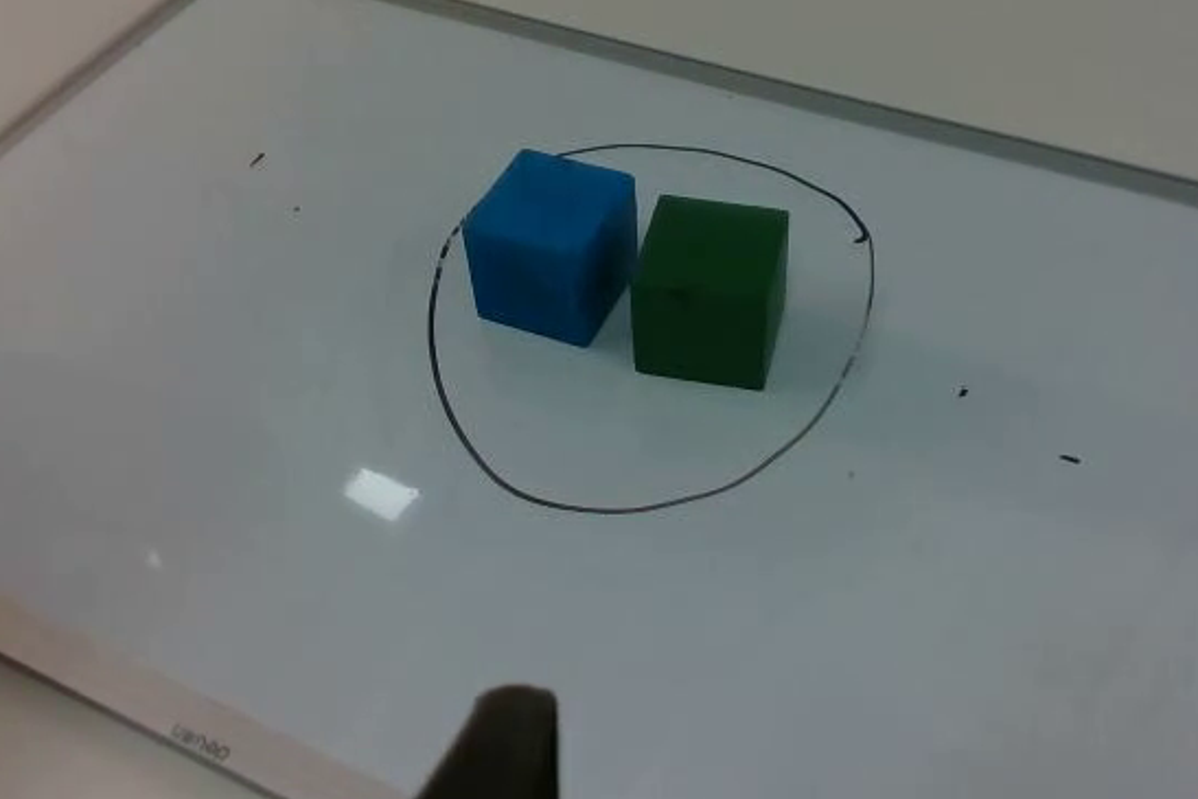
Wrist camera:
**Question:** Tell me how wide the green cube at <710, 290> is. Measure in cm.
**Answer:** 5.4 cm

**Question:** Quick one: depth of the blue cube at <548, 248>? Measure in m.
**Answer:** 0.487 m

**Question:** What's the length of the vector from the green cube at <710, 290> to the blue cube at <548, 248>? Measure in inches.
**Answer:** 2.5 in

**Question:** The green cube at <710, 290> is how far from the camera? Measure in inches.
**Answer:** 18.4 in

